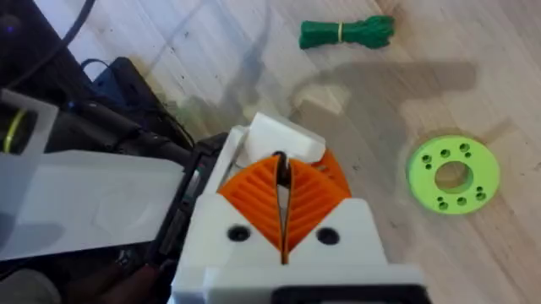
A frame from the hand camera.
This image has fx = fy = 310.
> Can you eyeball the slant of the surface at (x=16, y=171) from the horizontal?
59°
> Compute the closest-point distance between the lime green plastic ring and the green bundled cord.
111 mm
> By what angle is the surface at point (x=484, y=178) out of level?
2°
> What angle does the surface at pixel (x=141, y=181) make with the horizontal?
65°
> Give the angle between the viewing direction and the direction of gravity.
21°
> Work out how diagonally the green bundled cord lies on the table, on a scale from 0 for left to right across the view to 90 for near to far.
0°
